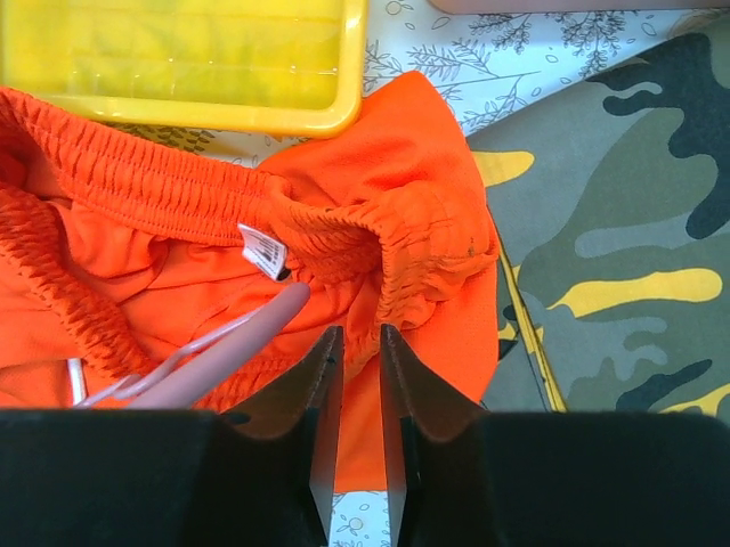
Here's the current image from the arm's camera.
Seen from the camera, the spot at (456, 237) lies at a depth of 0.188 m.
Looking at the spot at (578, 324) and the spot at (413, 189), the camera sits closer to the spot at (413, 189).
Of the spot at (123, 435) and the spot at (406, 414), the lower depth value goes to the spot at (123, 435).
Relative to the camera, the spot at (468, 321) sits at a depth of 0.211 m.
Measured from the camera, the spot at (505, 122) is 0.244 m away.
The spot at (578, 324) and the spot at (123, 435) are 0.252 m apart.
